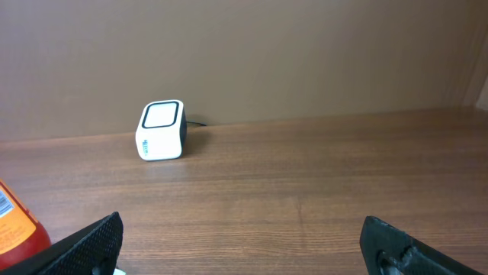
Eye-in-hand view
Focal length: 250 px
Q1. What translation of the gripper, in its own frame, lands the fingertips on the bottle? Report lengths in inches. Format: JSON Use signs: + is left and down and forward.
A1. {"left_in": 9.5, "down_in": 5.6, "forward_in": 5.0}

